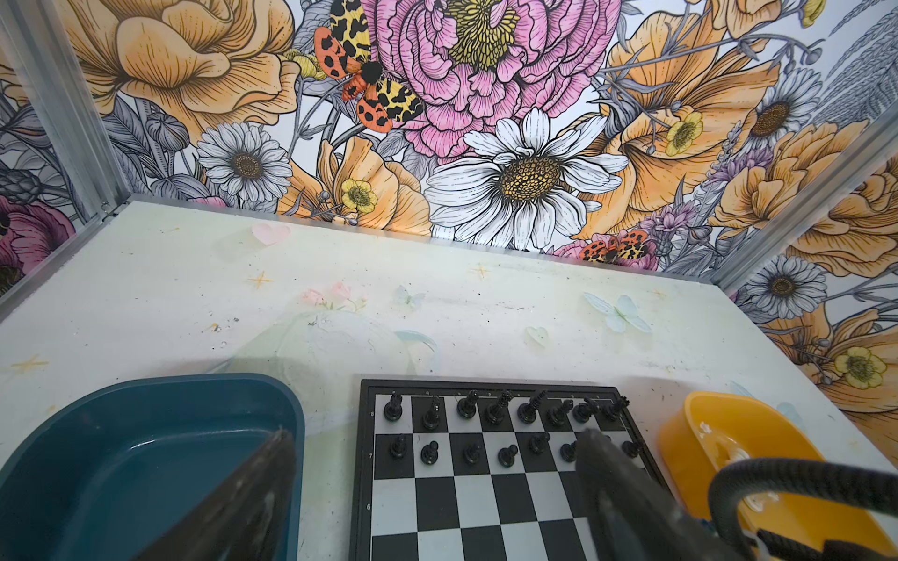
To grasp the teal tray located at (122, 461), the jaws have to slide left.
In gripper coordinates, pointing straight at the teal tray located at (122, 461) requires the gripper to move down.
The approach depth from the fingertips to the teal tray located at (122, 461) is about 3.9 inches.
